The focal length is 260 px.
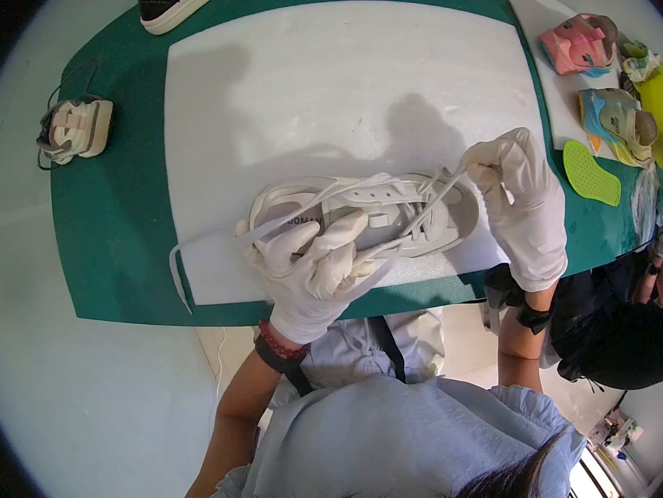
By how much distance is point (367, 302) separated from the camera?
0.315 m

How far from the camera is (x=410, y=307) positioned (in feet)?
1.045

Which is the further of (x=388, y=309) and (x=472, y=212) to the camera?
(x=388, y=309)

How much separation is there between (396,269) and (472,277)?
115 mm

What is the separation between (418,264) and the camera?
11.37 inches

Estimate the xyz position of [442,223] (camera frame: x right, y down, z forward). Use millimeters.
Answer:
(108, -25, 230)

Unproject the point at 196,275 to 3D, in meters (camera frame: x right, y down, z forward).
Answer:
(-0.174, 0.034, 0.295)

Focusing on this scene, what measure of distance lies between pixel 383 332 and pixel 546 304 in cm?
28.8

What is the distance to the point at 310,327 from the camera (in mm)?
251

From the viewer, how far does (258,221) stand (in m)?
0.197

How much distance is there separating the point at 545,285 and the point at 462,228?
0.106 m

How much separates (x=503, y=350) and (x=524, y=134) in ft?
0.958

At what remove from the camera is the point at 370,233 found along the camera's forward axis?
23.7cm

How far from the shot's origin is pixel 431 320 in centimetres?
45.5

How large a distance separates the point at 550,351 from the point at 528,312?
2.540 ft

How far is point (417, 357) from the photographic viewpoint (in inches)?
16.11

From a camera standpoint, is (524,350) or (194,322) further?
(194,322)

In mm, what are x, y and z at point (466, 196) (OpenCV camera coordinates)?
(135, -53, 227)

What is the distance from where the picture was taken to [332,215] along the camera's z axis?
0.759ft

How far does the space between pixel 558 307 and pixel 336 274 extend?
0.804m
